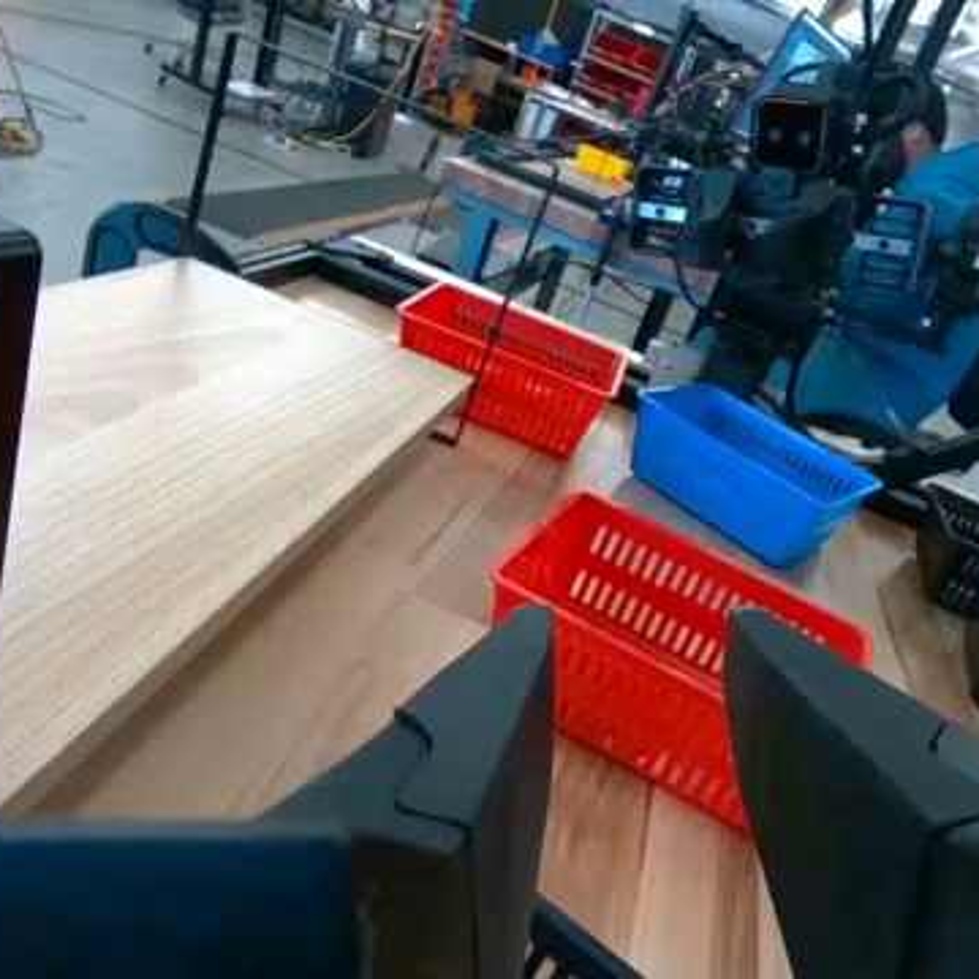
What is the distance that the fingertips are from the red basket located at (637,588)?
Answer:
About 12.8 inches
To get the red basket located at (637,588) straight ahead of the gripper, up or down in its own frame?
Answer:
Down
